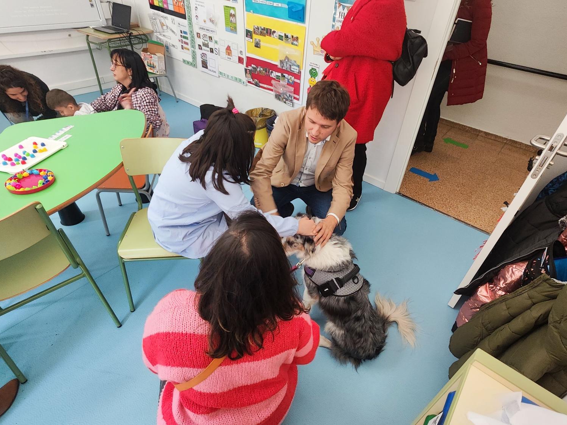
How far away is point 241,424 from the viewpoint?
3.22 feet

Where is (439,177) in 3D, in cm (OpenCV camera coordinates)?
(162, -36, 312)

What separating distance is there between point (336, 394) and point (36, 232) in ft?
5.12

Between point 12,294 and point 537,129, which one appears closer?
point 12,294

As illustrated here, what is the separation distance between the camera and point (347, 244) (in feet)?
5.04

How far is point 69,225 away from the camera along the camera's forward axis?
8.21ft

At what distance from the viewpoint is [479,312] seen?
1411 mm

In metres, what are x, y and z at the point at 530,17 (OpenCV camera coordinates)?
(2.61, -2.06, 3.11)

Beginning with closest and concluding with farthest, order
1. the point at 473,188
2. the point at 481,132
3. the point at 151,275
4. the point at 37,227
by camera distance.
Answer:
the point at 37,227, the point at 151,275, the point at 473,188, the point at 481,132

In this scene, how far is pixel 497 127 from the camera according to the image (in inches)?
148

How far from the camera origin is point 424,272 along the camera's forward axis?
218 centimetres

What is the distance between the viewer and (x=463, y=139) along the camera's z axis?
3.81 meters

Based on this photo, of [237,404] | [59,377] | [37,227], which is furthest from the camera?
[59,377]

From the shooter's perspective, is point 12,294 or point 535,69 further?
point 535,69

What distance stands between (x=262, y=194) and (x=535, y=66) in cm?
358

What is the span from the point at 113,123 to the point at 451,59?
9.91 feet

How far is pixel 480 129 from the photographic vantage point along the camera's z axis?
391cm

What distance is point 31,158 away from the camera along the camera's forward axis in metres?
1.82

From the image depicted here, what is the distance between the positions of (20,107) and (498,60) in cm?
476

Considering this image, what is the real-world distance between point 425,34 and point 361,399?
7.81ft

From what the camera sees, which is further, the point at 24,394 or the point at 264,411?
the point at 24,394

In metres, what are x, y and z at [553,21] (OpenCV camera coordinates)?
(2.78, -1.96, 3.01)

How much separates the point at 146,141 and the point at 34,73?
3661 millimetres
